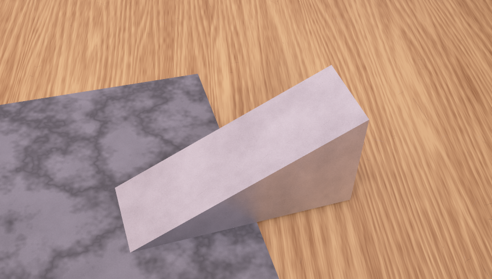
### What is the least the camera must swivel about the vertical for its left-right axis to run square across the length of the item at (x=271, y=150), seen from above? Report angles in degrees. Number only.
70

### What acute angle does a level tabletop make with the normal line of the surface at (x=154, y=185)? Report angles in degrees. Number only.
64

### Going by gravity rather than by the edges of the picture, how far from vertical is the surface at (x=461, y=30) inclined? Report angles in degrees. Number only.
90

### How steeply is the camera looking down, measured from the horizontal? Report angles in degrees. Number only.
44

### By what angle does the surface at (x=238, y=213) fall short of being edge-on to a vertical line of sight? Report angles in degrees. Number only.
0

